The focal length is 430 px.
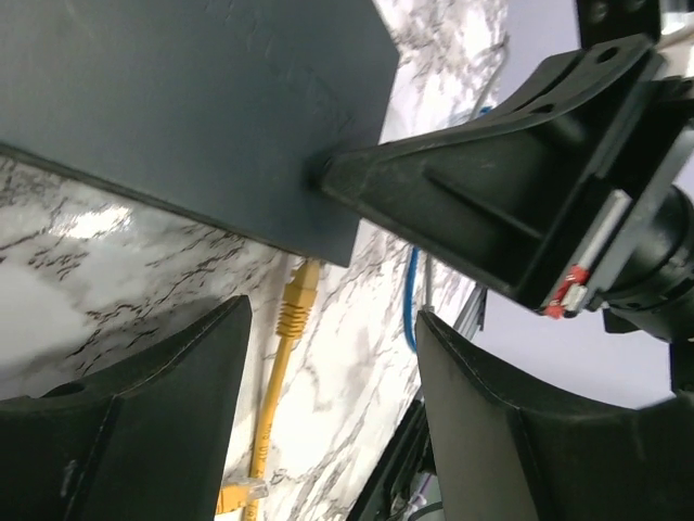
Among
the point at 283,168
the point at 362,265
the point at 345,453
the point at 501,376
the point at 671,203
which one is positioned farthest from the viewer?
the point at 345,453

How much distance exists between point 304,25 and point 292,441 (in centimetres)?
18.9

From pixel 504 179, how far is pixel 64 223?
5.37 inches

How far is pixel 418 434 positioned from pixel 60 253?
41.2 cm

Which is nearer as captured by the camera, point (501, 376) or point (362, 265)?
point (501, 376)

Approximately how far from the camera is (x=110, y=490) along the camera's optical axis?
0.066 meters

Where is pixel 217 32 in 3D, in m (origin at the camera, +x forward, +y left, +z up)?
(0.096, 0.030, 0.053)

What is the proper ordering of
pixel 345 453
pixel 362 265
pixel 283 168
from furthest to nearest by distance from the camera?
1. pixel 345 453
2. pixel 362 265
3. pixel 283 168

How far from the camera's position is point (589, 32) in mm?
191

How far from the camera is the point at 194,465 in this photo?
0.316 ft

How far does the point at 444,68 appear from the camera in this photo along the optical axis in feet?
1.073

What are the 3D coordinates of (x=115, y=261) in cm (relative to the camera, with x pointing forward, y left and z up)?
(11.3, 6.3, 0.1)

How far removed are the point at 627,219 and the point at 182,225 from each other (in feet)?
0.479

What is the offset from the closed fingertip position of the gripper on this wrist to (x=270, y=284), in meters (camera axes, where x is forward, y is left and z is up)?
(0.028, 0.027, 0.011)

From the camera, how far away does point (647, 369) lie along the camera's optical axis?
63.0 cm

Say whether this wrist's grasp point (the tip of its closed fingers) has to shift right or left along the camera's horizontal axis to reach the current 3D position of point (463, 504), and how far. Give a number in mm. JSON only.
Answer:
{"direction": "right", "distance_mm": 30}

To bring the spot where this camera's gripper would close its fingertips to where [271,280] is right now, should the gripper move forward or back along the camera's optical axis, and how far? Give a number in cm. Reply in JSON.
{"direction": "forward", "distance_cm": 2.8}

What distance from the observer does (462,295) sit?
569mm

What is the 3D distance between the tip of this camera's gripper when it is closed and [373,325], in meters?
0.147

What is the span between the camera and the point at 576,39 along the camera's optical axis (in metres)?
0.511

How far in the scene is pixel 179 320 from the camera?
13.6cm

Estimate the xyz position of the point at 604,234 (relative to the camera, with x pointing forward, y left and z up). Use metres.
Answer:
(0.143, -0.087, 0.010)

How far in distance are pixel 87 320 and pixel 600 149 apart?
166mm

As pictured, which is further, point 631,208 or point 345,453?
point 345,453

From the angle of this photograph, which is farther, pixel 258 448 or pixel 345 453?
pixel 345 453

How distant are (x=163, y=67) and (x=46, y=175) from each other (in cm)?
3.7

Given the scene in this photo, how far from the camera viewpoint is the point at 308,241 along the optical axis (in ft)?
0.493
